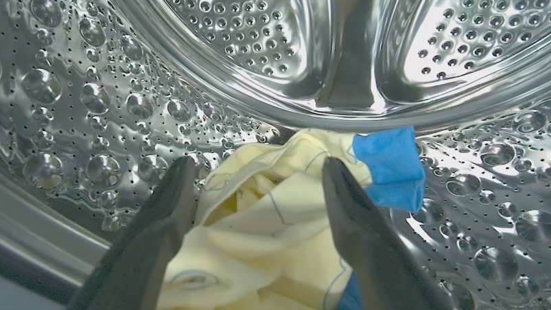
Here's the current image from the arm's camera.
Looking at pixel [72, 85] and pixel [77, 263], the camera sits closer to pixel [77, 263].
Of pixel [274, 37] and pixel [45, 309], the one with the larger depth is pixel [274, 37].
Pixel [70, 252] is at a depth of 12.6 centimetres.
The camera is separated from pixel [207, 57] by 34.1 centimetres.
